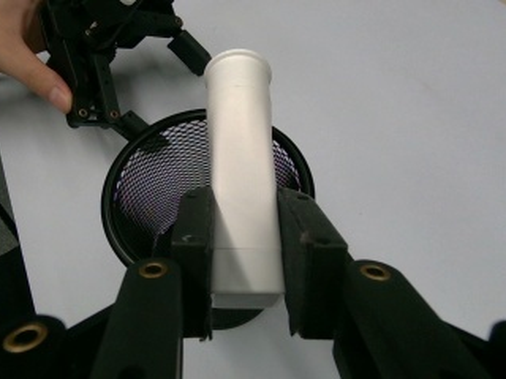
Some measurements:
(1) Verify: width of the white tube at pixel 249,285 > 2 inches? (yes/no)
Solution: No.
